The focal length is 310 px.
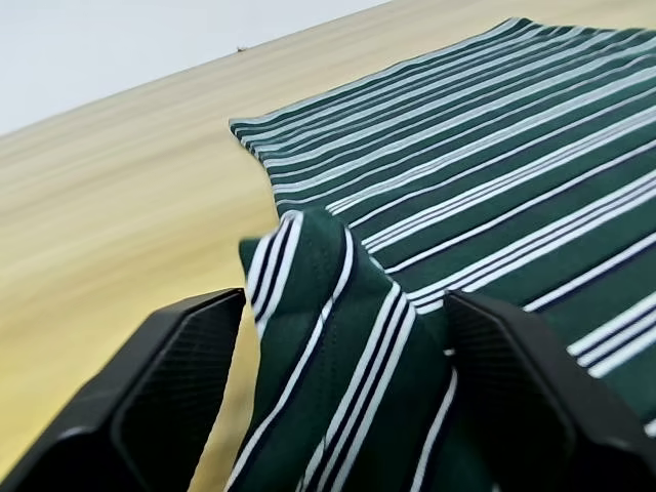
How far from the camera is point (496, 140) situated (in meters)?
0.171

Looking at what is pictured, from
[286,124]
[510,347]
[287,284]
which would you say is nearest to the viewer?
[510,347]

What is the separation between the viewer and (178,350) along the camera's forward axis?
2.51 inches

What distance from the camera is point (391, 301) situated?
0.093 meters

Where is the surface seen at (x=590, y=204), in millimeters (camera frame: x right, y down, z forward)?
(101, -24, 122)

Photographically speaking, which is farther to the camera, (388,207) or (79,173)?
(79,173)

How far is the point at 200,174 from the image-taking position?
0.232m

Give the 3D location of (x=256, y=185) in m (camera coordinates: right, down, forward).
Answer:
(-0.050, -0.052, 0.200)

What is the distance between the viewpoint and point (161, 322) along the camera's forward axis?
2.64 inches

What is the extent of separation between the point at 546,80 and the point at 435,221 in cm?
17.1

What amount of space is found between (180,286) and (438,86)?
0.802 ft

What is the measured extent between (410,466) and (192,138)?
0.319 m

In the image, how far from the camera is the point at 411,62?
31.3cm

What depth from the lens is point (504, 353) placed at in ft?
0.208

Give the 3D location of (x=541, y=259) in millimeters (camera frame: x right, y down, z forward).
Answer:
(73, -2, 109)

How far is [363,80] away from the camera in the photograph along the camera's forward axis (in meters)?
0.306

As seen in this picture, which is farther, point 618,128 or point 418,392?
point 618,128

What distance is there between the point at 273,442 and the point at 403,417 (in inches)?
1.28

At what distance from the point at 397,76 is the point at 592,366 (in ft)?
0.959

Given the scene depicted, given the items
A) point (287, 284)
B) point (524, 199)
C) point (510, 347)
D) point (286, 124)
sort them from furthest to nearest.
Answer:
point (286, 124), point (524, 199), point (287, 284), point (510, 347)

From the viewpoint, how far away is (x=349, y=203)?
159 millimetres

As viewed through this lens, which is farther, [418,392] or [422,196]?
[422,196]

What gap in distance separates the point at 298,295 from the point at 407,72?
0.949ft
